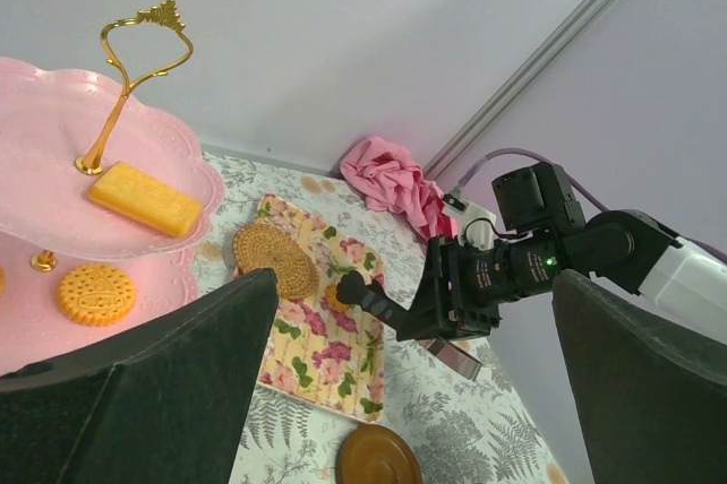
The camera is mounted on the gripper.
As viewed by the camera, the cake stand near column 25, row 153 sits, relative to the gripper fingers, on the left.
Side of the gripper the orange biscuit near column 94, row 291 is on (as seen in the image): left
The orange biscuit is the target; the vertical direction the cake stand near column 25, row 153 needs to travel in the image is down.
